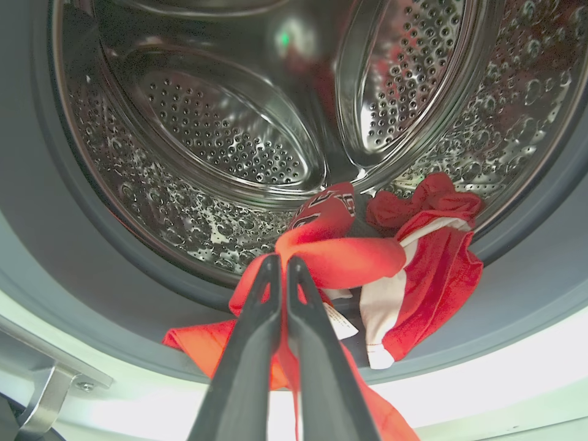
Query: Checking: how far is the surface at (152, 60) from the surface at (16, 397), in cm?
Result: The real-world distance between the surface at (152, 60) and the surface at (16, 397) is approximately 36.8 cm.
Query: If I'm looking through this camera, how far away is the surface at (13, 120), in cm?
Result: The surface at (13, 120) sits 10.7 cm from the camera.
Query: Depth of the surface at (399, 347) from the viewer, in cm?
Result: Looking through the camera, the surface at (399, 347) is about 20.0 cm away.
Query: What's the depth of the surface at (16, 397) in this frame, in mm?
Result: The depth of the surface at (16, 397) is 149 mm.
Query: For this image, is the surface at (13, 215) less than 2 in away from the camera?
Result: nope
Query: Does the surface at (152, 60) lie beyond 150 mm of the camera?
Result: yep
